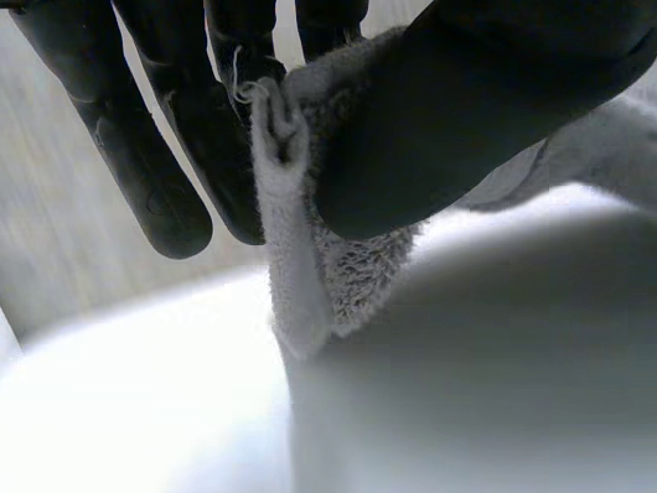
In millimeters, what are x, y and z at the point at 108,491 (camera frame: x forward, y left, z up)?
(301, 140, -156)

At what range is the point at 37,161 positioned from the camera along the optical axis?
1.799 feet

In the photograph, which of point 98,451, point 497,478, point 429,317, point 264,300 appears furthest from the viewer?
point 264,300

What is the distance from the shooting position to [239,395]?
0.369 meters

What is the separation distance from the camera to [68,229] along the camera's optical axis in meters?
0.576

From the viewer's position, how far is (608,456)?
9.47 inches

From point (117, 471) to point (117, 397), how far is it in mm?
105

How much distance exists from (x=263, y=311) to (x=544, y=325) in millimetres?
271

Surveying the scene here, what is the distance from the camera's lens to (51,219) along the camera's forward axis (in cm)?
56.9

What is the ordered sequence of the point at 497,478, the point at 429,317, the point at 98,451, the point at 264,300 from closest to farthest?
1. the point at 497,478
2. the point at 98,451
3. the point at 429,317
4. the point at 264,300

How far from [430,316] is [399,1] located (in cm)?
39.7

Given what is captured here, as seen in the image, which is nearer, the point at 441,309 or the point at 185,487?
the point at 185,487

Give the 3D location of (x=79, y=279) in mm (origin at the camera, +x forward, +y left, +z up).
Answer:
(595, 311, -41)

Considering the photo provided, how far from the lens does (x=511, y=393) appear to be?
0.300 m

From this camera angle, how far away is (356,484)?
261 mm

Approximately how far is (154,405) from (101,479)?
0.076 m

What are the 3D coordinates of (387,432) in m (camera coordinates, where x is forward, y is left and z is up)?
(0.294, -0.035, -0.113)

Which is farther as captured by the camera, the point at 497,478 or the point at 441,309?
the point at 441,309

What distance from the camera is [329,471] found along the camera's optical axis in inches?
10.82

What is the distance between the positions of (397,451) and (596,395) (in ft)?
0.389

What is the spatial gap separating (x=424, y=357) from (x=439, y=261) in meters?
0.180

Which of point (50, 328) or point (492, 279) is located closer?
point (492, 279)

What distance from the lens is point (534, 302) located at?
1.290 feet
